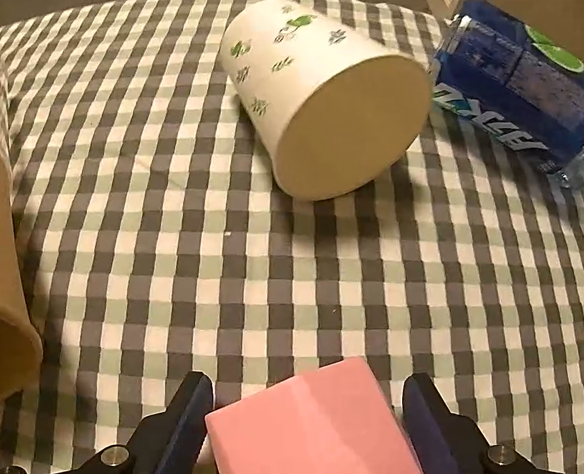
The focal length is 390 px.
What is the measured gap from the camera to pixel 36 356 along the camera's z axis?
0.363 feet

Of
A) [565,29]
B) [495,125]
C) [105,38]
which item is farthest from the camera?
[565,29]

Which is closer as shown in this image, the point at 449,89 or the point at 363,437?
the point at 363,437

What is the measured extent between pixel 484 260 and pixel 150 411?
0.156 meters

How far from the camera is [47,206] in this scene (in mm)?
159

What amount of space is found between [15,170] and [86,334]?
10.5 cm

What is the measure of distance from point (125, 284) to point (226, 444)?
8.4 centimetres

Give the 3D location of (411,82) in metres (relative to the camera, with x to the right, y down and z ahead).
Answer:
(0.043, -0.058, 0.131)

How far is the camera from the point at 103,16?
9.02 inches

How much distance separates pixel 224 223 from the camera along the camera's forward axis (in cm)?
16.1

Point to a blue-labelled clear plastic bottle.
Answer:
(530,96)

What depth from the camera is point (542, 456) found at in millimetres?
123

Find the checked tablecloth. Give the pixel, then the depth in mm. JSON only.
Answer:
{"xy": [258, 279], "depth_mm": 151}

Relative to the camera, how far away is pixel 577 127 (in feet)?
0.484

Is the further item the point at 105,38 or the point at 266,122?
the point at 105,38

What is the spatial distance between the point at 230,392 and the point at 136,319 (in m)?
0.046

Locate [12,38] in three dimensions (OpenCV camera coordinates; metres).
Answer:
(-0.223, -0.167, 0.222)

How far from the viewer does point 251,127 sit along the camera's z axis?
0.608 ft

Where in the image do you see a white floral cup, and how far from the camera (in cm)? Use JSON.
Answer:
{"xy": [321, 96], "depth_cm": 11.8}

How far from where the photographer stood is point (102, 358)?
13.1cm
